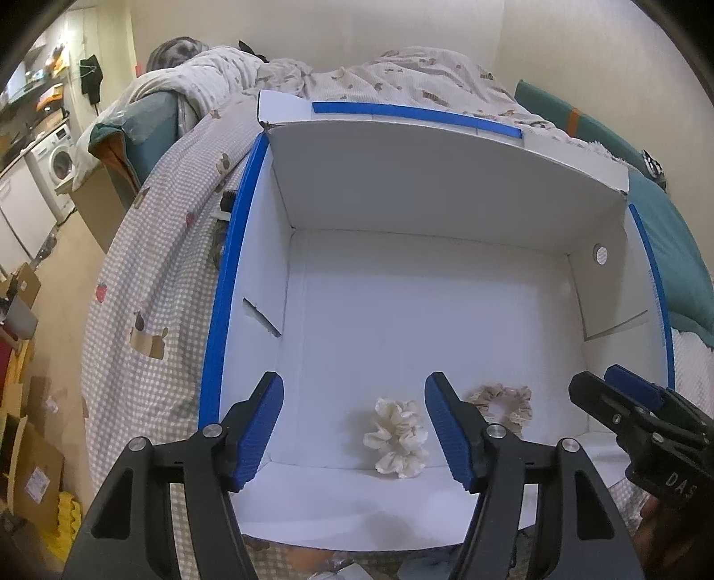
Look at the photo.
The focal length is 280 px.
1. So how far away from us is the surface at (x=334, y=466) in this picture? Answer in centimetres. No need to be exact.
19 centimetres.
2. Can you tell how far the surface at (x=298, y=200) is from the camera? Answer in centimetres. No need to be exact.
22 centimetres.
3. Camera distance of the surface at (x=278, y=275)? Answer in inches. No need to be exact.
8 inches.
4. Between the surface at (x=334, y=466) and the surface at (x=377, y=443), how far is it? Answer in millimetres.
41 millimetres.
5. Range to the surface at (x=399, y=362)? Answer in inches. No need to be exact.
9 inches.
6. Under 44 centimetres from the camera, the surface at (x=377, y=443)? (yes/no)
Yes.
